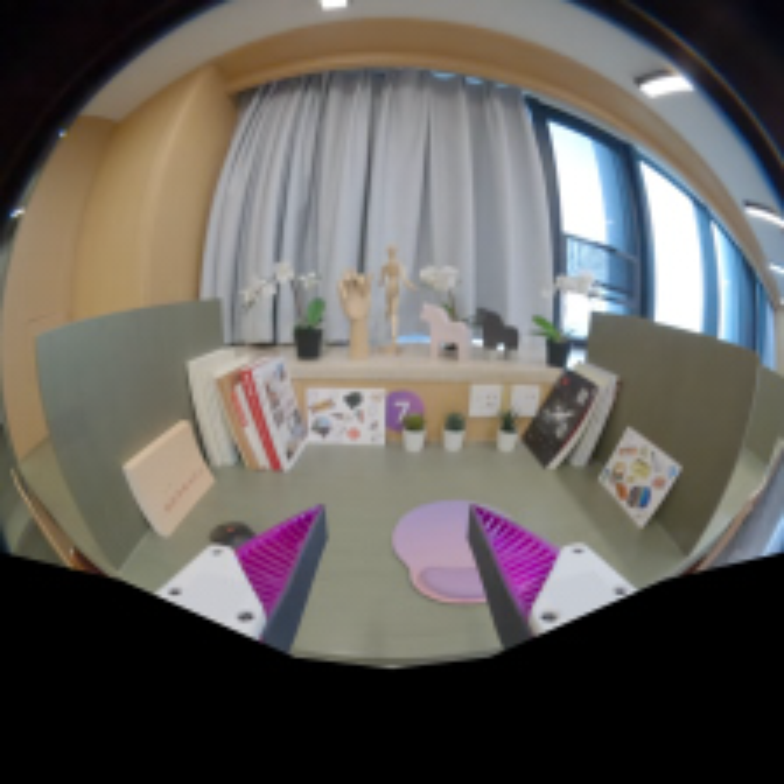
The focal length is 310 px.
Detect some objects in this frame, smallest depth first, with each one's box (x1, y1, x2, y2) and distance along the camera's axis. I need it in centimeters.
1. black computer mouse: [210, 522, 256, 550], 40.8 cm
2. book: [122, 420, 214, 536], 45.1 cm
3. purple mouse pad: [392, 500, 486, 602], 46.2 cm
4. book: [598, 427, 682, 528], 49.1 cm
5. book: [570, 364, 620, 466], 60.0 cm
6. book: [214, 360, 266, 469], 61.0 cm
7. white orchid plant: [532, 273, 598, 343], 65.2 cm
8. book: [242, 357, 308, 472], 66.4 cm
9. book: [522, 371, 598, 469], 71.2 cm
10. white orchid plant: [242, 262, 326, 329], 71.7 cm
11. small potted plant: [402, 413, 427, 452], 76.7 cm
12. small potted plant: [497, 410, 518, 452], 77.1 cm
13. small potted plant: [444, 413, 466, 452], 78.2 cm
14. wooden mannequin figure: [336, 270, 371, 360], 78.4 cm
15. book: [304, 388, 385, 444], 80.7 cm
16. black horse figurine: [476, 308, 518, 354], 83.3 cm
17. pink horse figurine: [420, 304, 469, 360], 83.9 cm
18. white orchid plant: [420, 266, 458, 322], 86.0 cm
19. wooden mannequin figure: [378, 245, 416, 354], 87.7 cm
20. gray curtain: [200, 70, 553, 343], 93.8 cm

